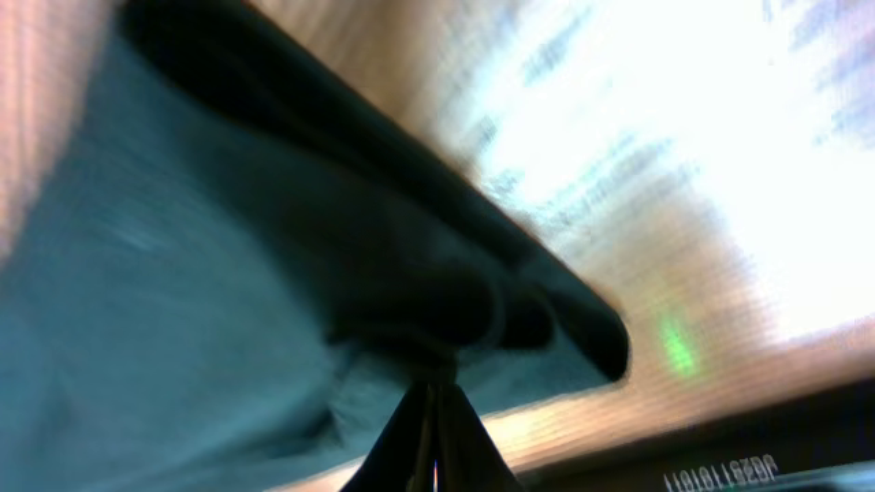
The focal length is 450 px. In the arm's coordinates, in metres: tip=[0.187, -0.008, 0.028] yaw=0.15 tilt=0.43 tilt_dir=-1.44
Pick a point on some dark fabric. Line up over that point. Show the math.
Dark fabric: at (244, 284)
Going straight down, the gripper lands at: (434, 294)
Error right in the image ~ -0.050 m
Error up in the image ~ -0.001 m
Image right, in the arm's axes = (cos(yaw), sin(yaw)) = (cos(0.15), sin(0.15)) = (0.989, 0.149)
Image up, in the arm's axes = (-sin(yaw), cos(yaw)) = (-0.149, 0.989)
Move = error right * image right + error up * image up = -0.050 * (0.989, 0.149) + (-0.001) * (-0.149, 0.989) = (-0.049, -0.008) m
New position = tip + move = (0.187, -0.008) + (-0.049, -0.008) = (0.138, -0.016) m
Distance to move = sqrt((-0.049)**2 + (-0.008)**2) = 0.050 m
Already lined up (within 0.02 m)? 0.050 >= 0.02, so no
